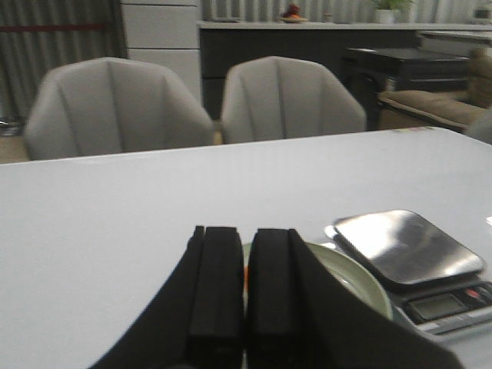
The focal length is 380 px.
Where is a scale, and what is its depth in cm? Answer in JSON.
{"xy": [427, 273], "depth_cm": 42.1}
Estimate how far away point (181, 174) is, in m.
0.74
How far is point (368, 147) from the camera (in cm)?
91.4
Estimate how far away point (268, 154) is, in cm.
85.7
